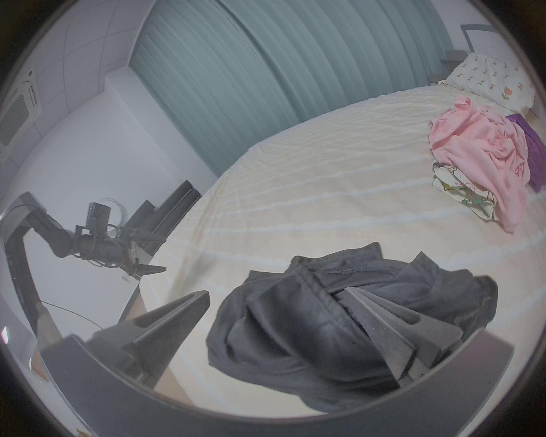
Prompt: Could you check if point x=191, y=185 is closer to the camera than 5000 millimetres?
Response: yes

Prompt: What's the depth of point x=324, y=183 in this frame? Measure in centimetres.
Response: 33.3 centimetres

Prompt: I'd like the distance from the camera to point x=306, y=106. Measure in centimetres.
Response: 115.4 centimetres

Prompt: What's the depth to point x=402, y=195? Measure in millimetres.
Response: 194 millimetres

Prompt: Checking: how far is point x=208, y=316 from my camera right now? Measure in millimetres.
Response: 234 millimetres

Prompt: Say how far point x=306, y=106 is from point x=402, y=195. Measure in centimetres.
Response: 139.3 centimetres

